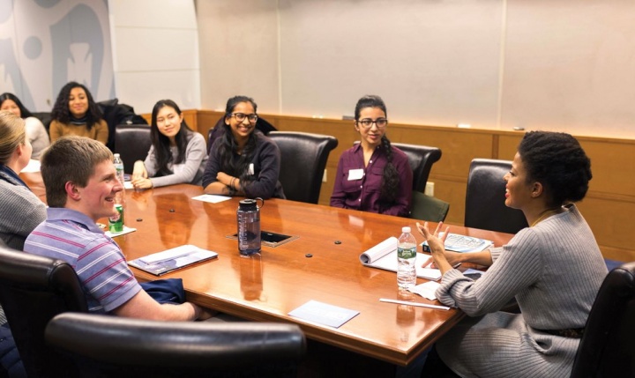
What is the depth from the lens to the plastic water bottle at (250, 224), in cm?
247.5
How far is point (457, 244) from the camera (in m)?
2.551
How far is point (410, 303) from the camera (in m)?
1.964
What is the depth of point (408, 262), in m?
2.119
